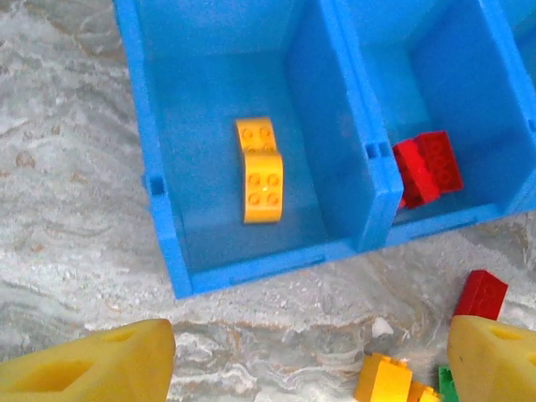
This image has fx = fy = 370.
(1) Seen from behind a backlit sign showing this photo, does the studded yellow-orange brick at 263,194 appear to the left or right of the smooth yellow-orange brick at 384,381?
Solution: Right.
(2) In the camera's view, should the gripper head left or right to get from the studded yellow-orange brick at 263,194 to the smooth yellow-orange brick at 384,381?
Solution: Right.
